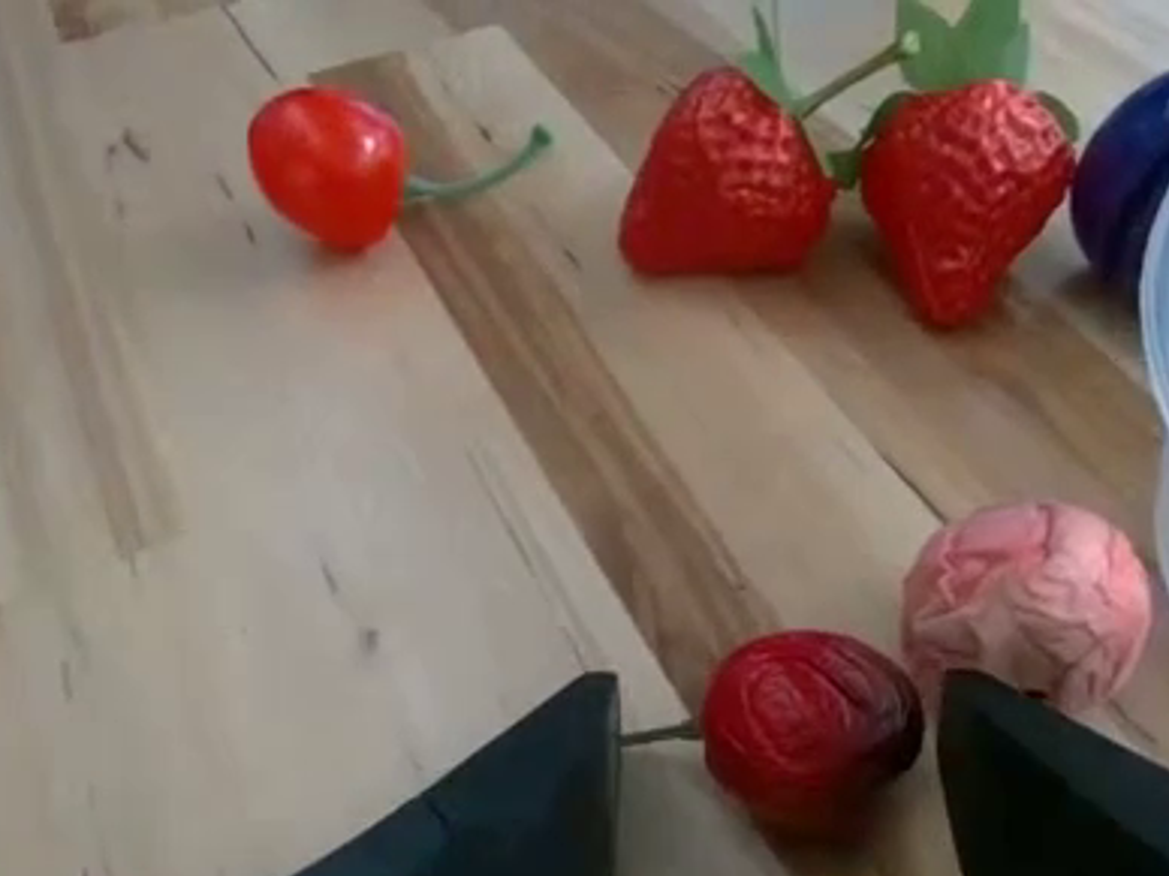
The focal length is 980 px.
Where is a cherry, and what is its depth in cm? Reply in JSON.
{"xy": [335, 161], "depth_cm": 15.8}
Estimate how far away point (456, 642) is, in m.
0.123
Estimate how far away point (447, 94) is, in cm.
20.2
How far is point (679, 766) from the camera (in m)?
0.113
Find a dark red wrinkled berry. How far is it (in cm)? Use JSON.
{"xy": [814, 723], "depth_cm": 9.9}
